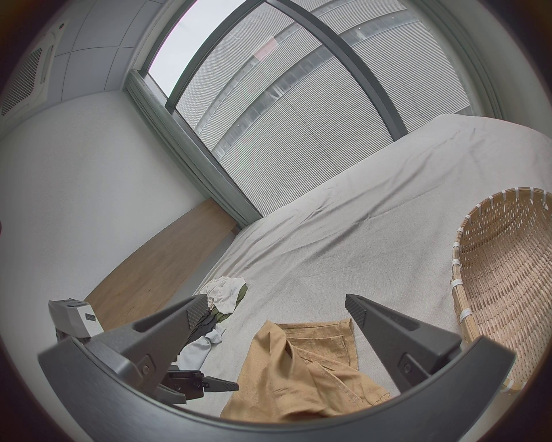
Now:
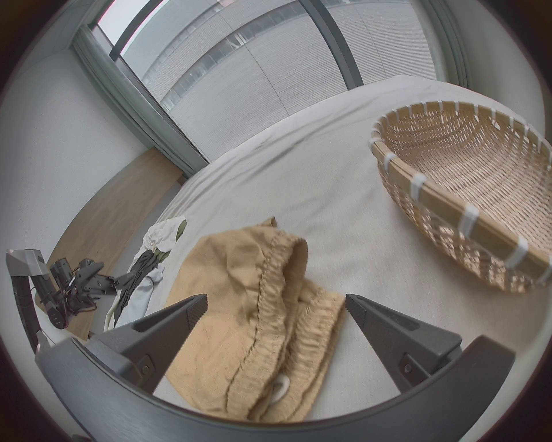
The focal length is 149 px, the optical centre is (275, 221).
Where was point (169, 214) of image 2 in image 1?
[225, 267]
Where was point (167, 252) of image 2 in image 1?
[227, 314]
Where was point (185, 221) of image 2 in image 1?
[246, 285]
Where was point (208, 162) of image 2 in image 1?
[261, 215]
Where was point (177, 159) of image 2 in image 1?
[232, 211]
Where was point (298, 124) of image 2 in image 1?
[354, 188]
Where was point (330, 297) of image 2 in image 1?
hidden
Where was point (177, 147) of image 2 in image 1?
[232, 200]
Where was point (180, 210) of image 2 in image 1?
[238, 268]
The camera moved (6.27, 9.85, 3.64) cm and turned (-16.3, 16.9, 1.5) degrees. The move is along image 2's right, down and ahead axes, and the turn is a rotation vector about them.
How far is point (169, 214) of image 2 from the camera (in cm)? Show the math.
In image 1: (225, 267)
Lens distortion: too large to triangulate
Depth ≈ 77.3 cm
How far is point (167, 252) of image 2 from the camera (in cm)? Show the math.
In image 1: (227, 314)
Lens distortion: too large to triangulate
Depth ≈ 44.6 cm
